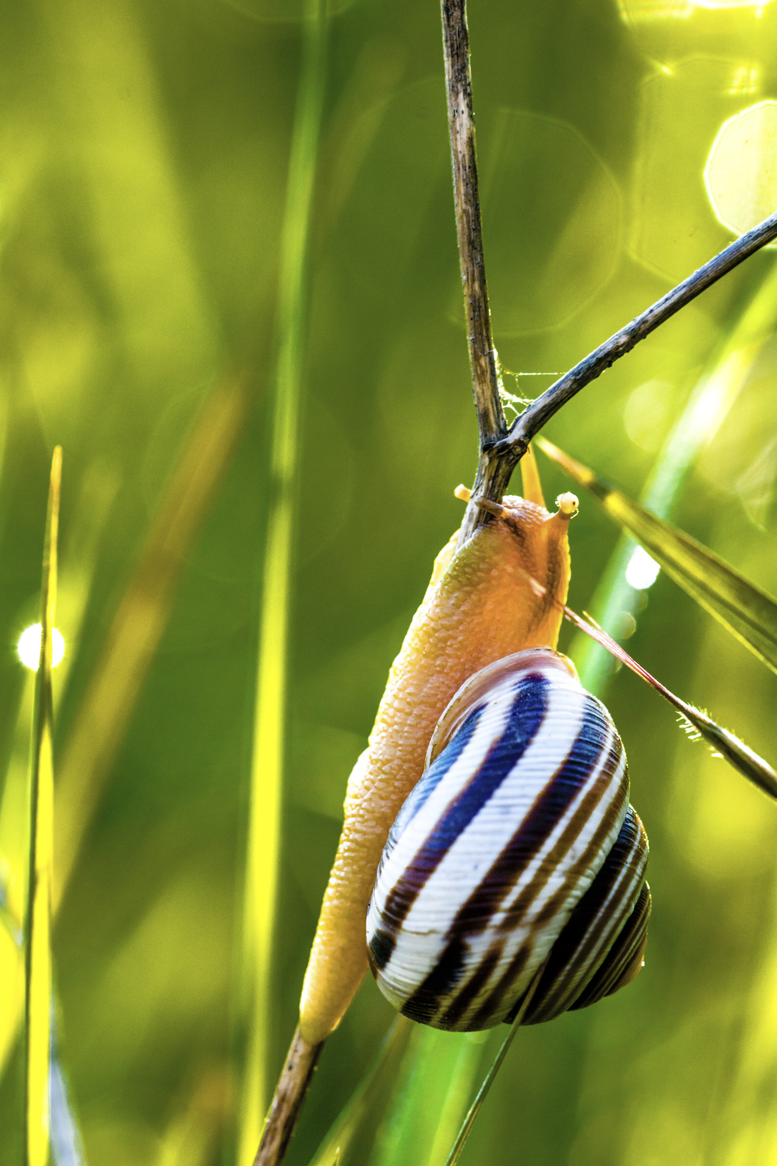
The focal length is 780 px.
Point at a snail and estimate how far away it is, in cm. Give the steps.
Position in the image: (411, 711)
Opposite edges: (318, 1042), (533, 459)
Size in the image = √((533 − 318)² + (1042 − 459)²) = 621 px
True size ≈ 3.0 cm
Depth = focal length × true size ÷ size in the image = 780 × 3.0 ÷ 621 = 3.8 cm
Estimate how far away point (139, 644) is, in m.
0.05
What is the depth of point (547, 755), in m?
0.03
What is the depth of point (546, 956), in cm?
3.0
